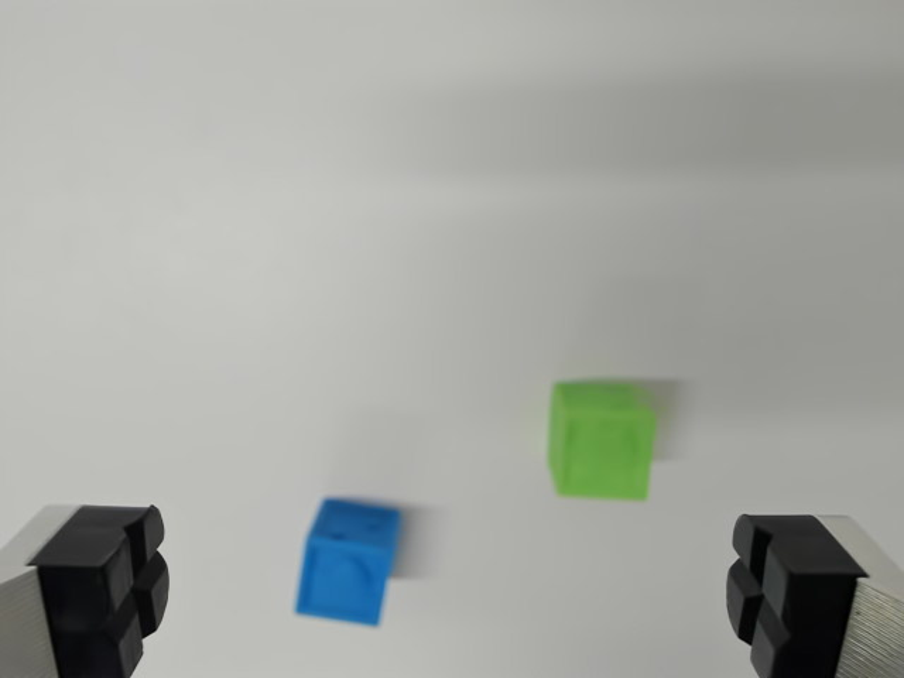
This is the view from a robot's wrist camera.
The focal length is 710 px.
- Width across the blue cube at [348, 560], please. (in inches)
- 2in
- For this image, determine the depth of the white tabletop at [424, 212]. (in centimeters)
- 44cm
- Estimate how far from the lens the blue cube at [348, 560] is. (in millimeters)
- 450mm
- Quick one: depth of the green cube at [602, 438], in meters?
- 0.43m
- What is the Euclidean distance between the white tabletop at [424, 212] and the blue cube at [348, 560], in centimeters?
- 22cm
